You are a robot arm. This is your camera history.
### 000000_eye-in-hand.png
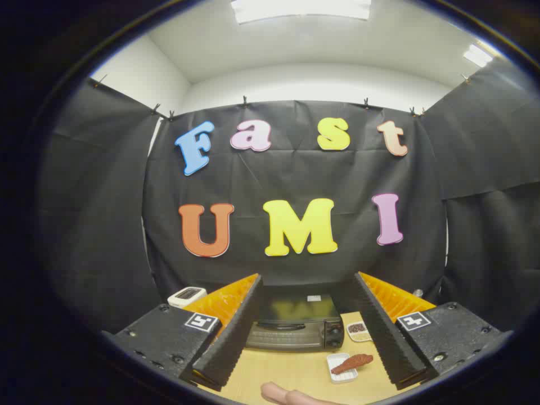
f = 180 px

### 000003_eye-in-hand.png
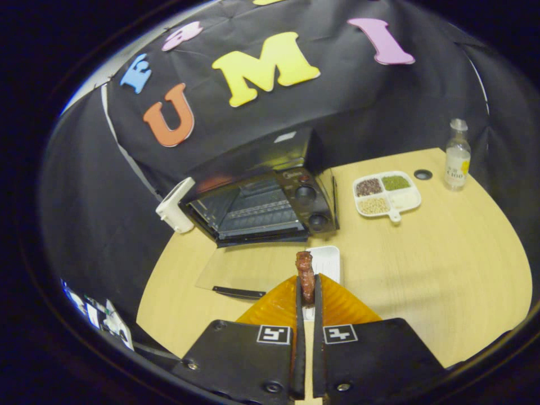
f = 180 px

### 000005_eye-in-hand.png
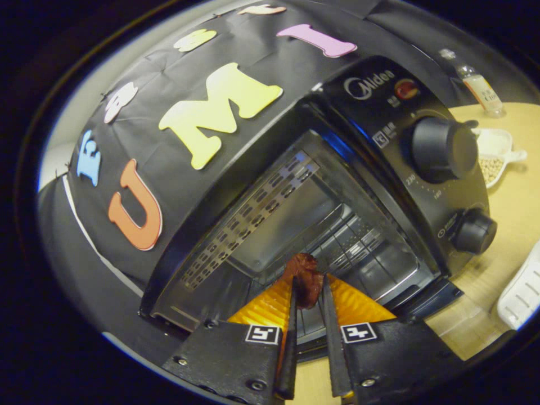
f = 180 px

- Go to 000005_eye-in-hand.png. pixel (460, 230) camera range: 2.1 inches
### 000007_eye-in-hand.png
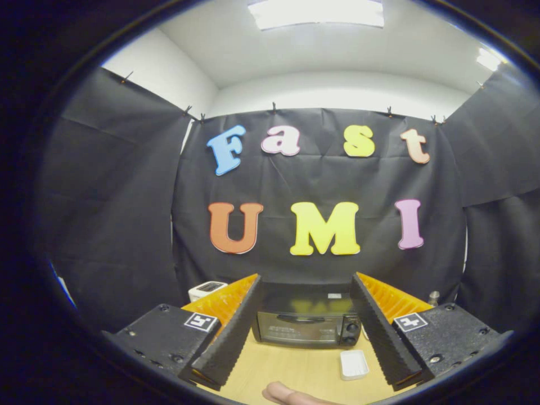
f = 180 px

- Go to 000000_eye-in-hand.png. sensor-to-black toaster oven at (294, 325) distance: 15.1 inches
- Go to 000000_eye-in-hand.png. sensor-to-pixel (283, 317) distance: 17.1 inches
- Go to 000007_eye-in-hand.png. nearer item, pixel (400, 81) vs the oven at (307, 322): The oven at (307, 322)
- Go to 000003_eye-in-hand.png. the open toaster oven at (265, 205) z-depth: 19.0 inches
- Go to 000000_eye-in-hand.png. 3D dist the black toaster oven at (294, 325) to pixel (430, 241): 34.1 inches
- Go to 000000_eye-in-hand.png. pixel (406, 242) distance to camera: 27.8 inches
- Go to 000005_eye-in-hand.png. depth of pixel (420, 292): 3.2 inches
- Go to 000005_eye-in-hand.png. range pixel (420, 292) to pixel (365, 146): 5.0 inches
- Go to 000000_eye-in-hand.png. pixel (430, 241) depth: 26.4 inches
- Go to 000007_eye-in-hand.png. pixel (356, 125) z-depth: 36.3 inches
